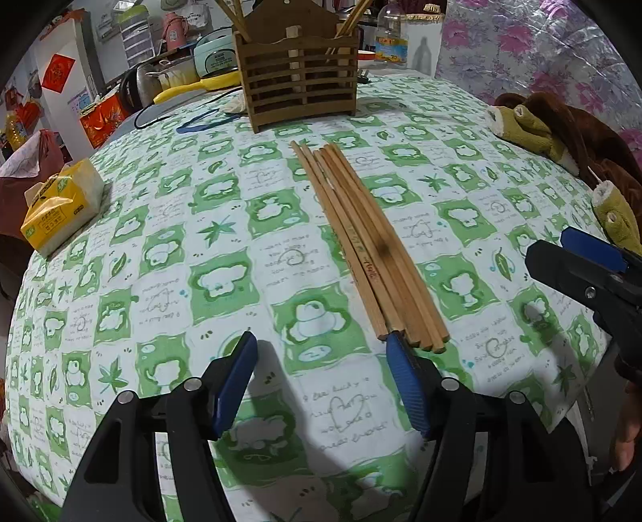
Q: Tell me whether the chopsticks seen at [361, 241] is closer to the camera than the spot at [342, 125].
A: yep
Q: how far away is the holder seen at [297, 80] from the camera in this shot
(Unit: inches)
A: 8.9
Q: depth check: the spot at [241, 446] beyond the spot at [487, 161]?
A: nope
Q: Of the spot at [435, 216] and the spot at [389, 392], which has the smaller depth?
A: spot at [389, 392]
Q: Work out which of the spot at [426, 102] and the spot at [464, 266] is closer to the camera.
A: spot at [464, 266]
